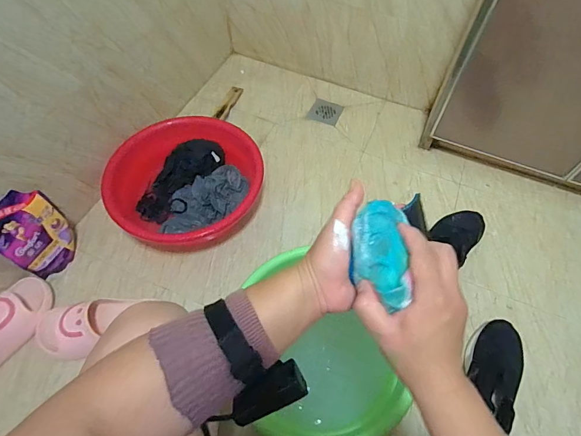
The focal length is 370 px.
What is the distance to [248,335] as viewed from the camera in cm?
33.5

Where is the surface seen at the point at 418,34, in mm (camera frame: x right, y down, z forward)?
(360, -515, 969)

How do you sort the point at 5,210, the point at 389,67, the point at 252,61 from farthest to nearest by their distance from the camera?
1. the point at 252,61
2. the point at 389,67
3. the point at 5,210

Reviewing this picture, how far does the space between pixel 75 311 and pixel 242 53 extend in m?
0.927

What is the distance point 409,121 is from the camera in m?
1.132

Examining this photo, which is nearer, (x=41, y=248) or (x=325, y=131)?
(x=41, y=248)

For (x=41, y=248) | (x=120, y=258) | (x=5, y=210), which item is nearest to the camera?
(x=5, y=210)

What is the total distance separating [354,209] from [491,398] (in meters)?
0.580

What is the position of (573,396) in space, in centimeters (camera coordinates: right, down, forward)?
(59.1, 37.0, 74.1)

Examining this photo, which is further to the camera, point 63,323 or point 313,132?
point 313,132

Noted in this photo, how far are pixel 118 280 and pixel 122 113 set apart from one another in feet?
1.366

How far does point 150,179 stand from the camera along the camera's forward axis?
981mm

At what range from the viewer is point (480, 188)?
0.998 meters

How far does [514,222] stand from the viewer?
945mm

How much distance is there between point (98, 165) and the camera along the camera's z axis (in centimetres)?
95.4

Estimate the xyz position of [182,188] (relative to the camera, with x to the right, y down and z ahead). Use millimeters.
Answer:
(-274, -78, 961)

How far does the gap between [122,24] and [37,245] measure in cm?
52.5

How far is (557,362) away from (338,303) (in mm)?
710

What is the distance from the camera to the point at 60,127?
807 mm

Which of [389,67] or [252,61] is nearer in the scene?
[389,67]

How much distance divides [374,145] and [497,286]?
51.6cm

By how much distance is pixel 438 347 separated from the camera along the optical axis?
30.8cm

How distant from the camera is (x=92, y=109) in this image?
86.3cm
